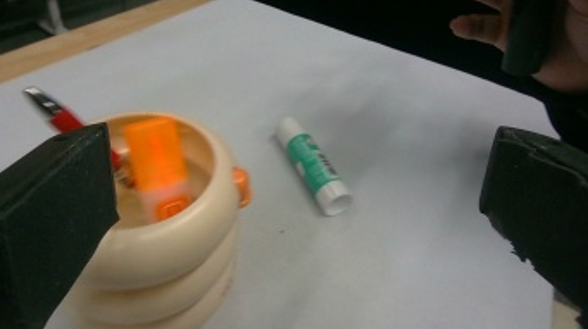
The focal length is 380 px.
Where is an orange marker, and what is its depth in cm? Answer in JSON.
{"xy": [156, 159], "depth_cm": 19.7}
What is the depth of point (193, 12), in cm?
56.9
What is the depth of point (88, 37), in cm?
52.0
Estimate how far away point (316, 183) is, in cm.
29.0
